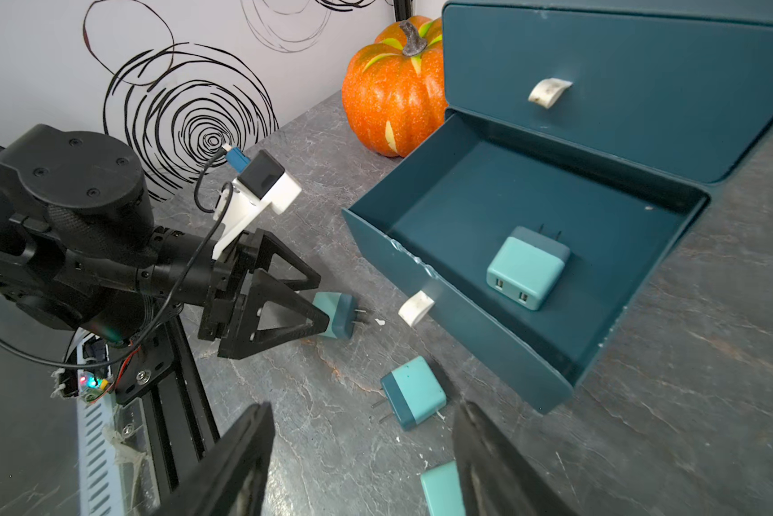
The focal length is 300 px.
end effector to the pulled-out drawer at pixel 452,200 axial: 225 mm
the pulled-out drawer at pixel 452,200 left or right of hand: right
